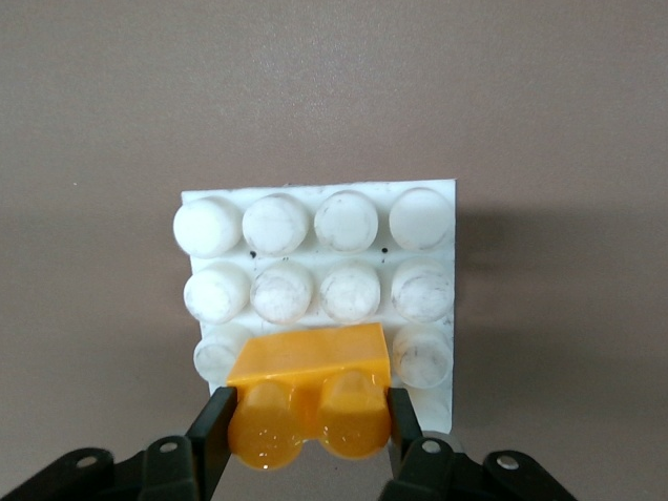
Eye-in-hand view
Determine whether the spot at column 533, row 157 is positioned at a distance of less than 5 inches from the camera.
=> no
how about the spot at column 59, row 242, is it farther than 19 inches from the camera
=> no
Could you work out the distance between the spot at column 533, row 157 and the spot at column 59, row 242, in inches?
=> 9.4
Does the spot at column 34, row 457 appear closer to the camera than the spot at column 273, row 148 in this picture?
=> no
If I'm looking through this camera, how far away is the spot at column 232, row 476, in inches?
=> 9.3
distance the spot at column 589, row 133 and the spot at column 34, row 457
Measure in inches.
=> 13.9
